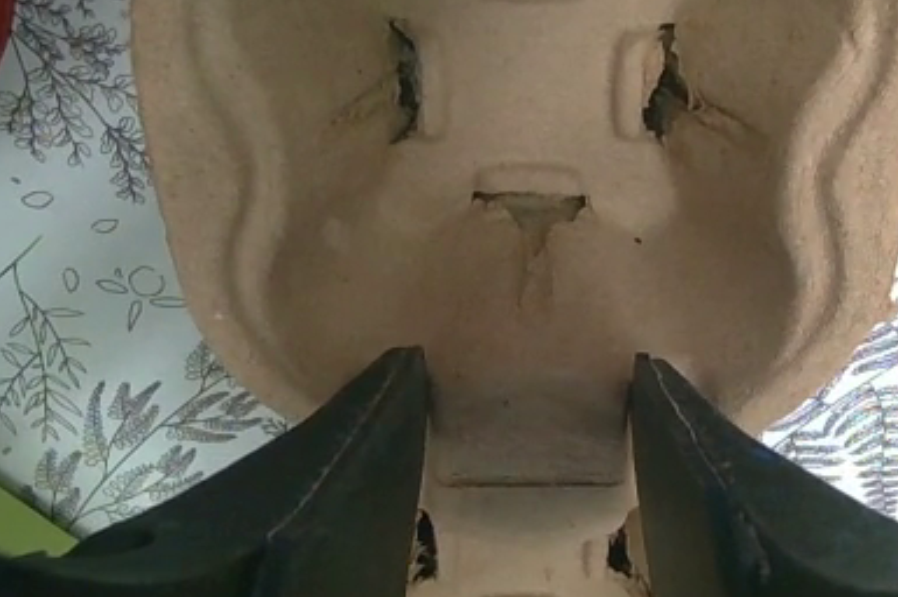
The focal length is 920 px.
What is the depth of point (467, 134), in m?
0.168
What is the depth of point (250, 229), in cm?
13.0
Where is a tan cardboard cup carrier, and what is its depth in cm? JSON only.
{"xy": [542, 57], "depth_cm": 16.1}
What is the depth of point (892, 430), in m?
0.235
